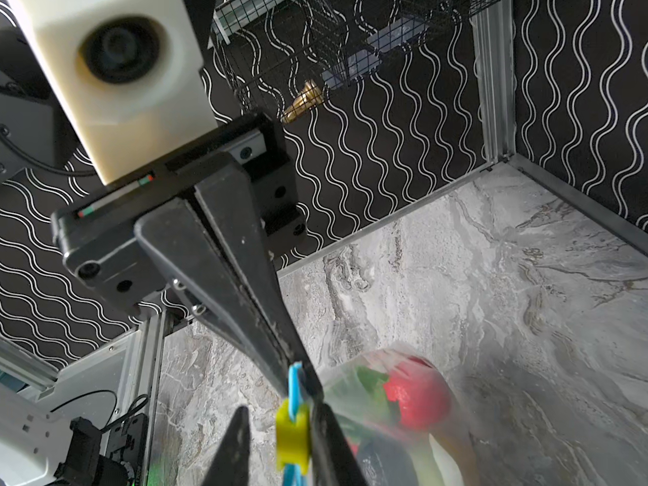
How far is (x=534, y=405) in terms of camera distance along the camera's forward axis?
15.31 inches

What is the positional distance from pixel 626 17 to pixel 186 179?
19.58 inches

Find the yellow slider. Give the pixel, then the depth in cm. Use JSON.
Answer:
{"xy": [292, 440], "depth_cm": 8.8}

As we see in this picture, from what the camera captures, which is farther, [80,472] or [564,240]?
[564,240]

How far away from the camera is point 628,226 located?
49.7 centimetres

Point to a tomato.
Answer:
(418, 397)

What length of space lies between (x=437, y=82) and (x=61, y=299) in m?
0.777

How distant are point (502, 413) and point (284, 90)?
0.473 metres

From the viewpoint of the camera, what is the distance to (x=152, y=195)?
119mm

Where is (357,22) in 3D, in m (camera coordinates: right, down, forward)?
(0.044, -0.296, 0.483)

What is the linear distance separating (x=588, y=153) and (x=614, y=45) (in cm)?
14.2

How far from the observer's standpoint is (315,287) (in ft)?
1.953

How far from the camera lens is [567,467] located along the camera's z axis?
35.1cm

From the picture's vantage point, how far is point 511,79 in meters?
0.577

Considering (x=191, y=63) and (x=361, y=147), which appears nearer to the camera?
(x=191, y=63)

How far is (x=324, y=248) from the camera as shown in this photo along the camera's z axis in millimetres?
712

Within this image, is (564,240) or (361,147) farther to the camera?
(361,147)

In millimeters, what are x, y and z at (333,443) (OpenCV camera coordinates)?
(1, 43, 80)

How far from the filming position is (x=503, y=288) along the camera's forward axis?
0.481 metres
